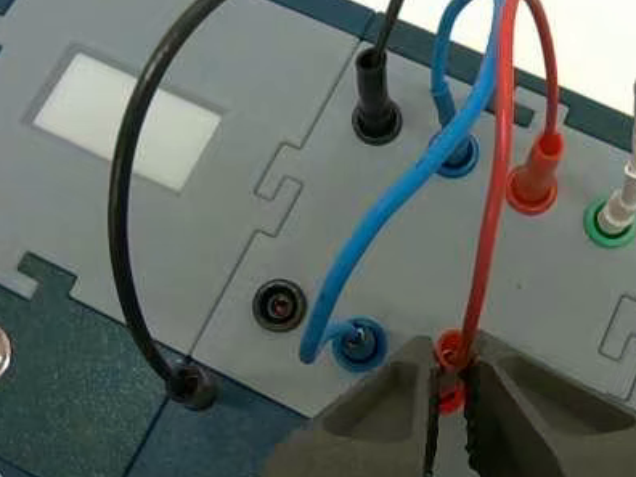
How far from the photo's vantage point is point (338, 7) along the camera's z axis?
0.645 feet

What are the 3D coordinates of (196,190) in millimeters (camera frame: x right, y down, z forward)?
(-32, -13, 189)

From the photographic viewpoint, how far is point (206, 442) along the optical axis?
17.2 centimetres

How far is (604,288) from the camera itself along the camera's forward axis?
0.165 meters

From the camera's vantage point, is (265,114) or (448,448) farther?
(265,114)

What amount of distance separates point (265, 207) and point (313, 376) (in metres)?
0.046

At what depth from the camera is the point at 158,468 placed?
0.565 feet

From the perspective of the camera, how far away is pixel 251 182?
187 millimetres

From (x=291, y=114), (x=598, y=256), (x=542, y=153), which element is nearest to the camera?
(x=542, y=153)

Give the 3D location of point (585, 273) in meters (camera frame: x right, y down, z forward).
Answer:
(0.068, 0.009, 0.167)

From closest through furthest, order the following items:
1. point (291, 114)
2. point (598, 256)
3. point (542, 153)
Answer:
point (542, 153), point (598, 256), point (291, 114)

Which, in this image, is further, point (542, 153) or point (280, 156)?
point (280, 156)

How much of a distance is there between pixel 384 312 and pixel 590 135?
0.073 metres

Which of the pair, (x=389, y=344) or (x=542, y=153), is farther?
(x=389, y=344)

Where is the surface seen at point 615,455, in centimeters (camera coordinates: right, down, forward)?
(3.6, 2.6, 7.8)

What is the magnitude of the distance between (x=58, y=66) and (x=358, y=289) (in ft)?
0.354

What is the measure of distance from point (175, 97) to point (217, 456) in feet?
0.320

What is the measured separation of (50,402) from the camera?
0.180m

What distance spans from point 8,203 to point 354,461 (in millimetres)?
149

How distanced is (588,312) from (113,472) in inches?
4.87

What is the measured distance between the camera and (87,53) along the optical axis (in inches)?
8.03

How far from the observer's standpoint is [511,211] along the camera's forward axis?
174 mm

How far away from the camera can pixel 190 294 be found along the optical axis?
182mm
